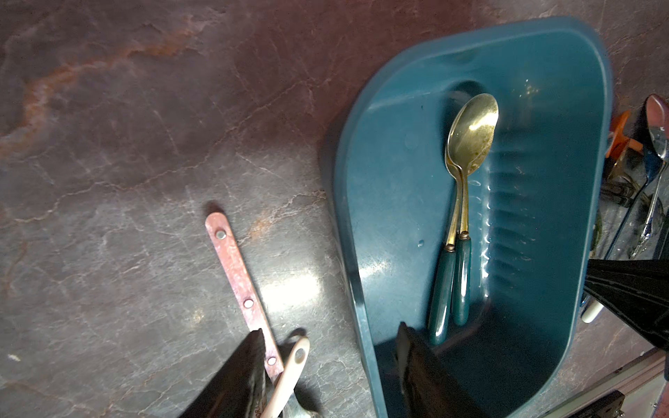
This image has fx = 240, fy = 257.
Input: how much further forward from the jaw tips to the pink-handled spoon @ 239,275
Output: ~4.8 cm
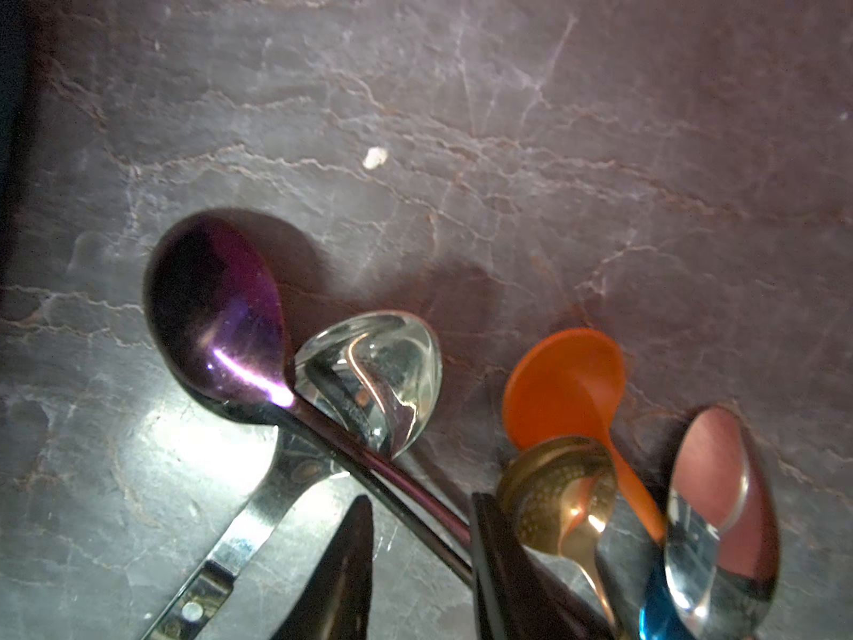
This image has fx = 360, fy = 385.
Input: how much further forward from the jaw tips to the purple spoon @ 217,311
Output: ~2.2 cm
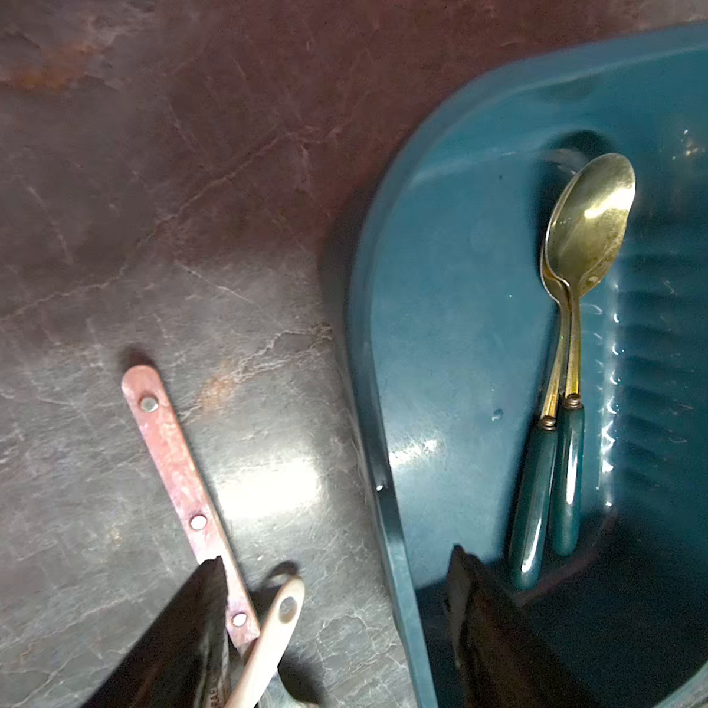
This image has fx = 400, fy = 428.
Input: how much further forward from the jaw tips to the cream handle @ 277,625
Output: ~3.7 cm
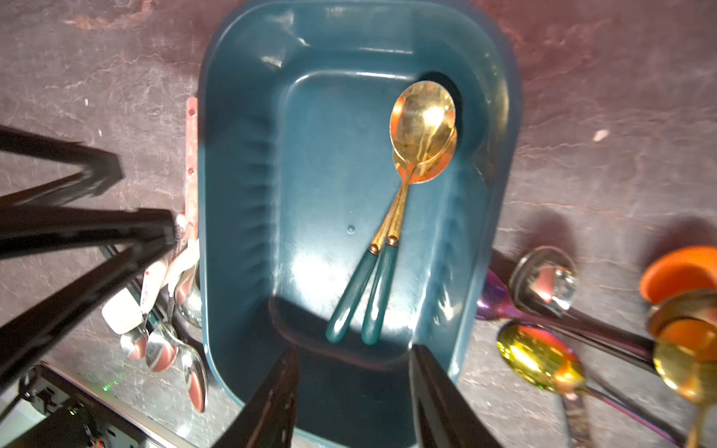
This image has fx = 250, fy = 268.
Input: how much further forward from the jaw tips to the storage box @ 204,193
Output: ~9.2 cm
